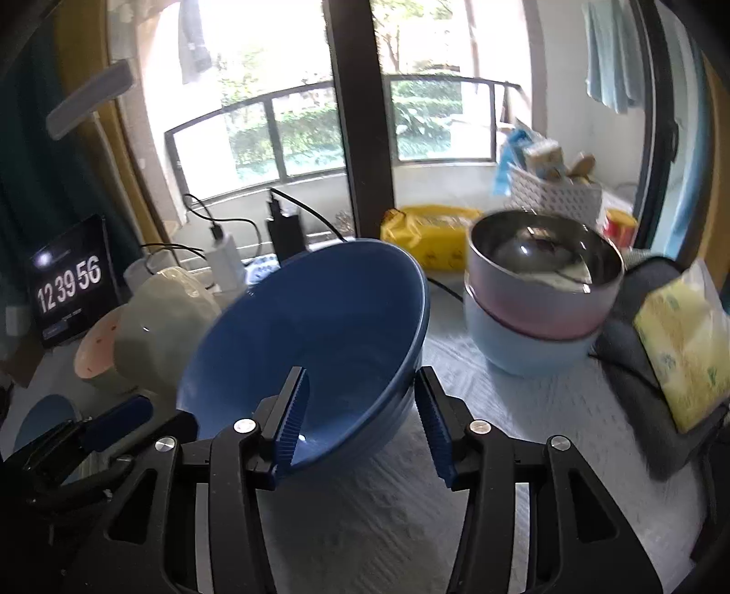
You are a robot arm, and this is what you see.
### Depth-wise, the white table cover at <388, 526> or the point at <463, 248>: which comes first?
white table cover at <388, 526>

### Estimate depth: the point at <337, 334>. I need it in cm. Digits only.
20

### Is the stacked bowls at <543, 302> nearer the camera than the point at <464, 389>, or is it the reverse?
stacked bowls at <543, 302>

